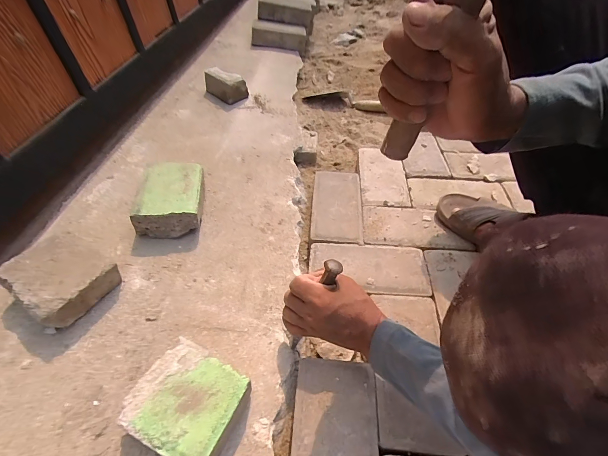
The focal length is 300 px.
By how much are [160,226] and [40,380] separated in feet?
0.832

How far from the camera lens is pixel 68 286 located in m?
0.401

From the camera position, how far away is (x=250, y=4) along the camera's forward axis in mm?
1408

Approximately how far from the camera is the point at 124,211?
0.567m

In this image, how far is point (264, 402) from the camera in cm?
40.1

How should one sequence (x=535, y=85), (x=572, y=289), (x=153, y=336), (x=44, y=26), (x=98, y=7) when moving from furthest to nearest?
1. (x=98, y=7)
2. (x=44, y=26)
3. (x=153, y=336)
4. (x=535, y=85)
5. (x=572, y=289)

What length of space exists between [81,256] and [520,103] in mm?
549

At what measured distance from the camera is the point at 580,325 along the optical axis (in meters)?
0.107

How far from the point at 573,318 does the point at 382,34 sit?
2.072 m

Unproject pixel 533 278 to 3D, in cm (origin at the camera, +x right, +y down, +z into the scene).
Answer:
(9.2, 2.0, 12.0)

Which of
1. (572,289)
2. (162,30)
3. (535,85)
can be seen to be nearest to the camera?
(572,289)

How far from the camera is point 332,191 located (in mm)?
671

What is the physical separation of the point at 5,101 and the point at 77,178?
7.24 inches

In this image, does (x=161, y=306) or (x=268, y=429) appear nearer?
(x=268, y=429)

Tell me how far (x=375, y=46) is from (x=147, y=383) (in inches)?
68.59

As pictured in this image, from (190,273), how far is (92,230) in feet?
0.648

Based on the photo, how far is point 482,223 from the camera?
54.4cm

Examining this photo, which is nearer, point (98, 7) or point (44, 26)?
point (44, 26)

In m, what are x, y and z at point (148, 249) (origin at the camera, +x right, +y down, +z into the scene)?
(-0.275, 0.038, 0.532)

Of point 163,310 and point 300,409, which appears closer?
point 300,409

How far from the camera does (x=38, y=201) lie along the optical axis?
0.548 metres

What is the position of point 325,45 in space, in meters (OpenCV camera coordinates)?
(0.113, -0.966, 1.594)

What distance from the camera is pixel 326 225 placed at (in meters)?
0.598
